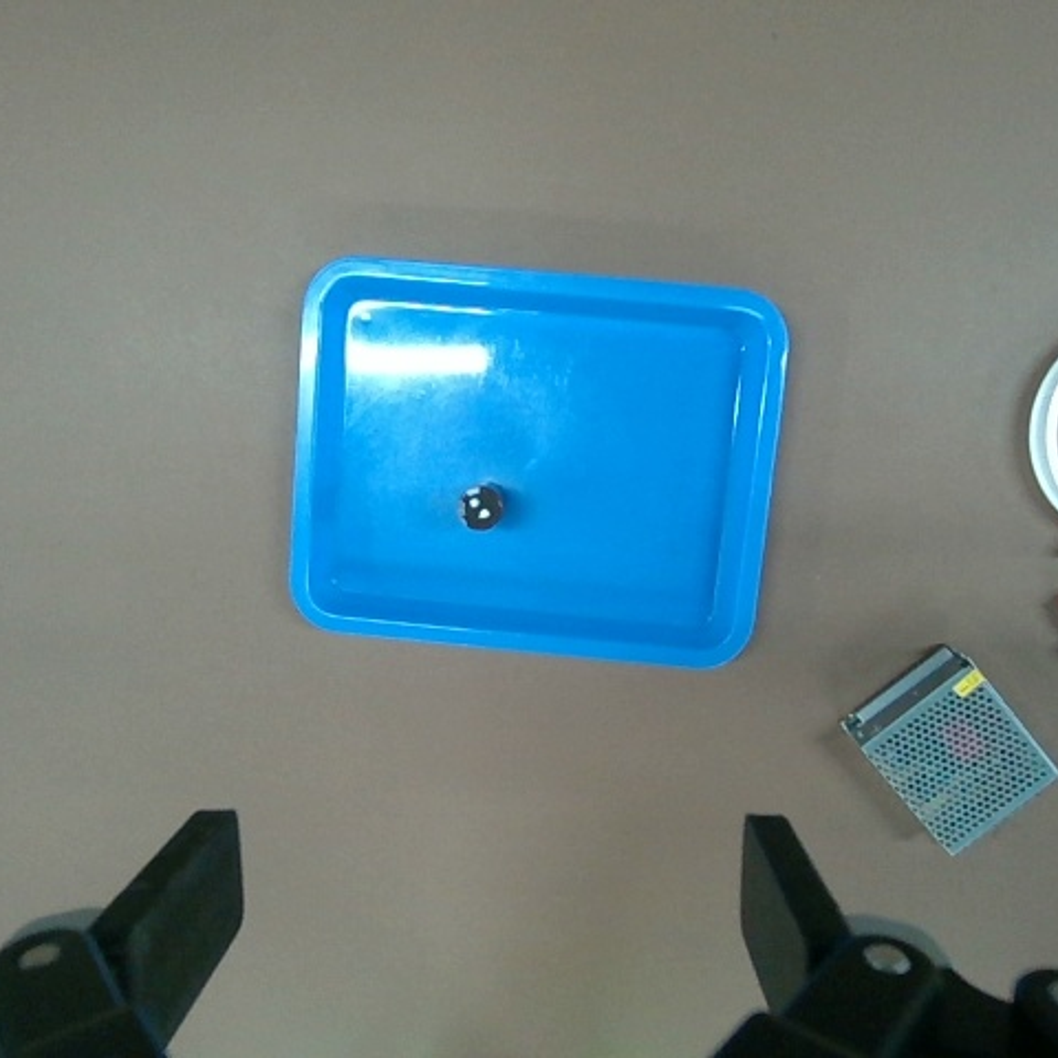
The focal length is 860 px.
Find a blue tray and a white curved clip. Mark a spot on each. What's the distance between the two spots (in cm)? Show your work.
Blue tray: at (605, 413), depth ≈ 61.9 cm
White curved clip: at (1045, 446), depth ≈ 59.5 cm
Difference in the image plane ≈ 30.9 cm
Depth difference = 61.9 - 59.5 = 2.4 cm
Straight-line distance = √(difference in the image plane² + depth difference²) = √(30.9² + 2.4²) = 31.0 cm
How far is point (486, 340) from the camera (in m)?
0.615
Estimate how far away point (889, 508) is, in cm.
62.2
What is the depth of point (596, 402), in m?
0.618
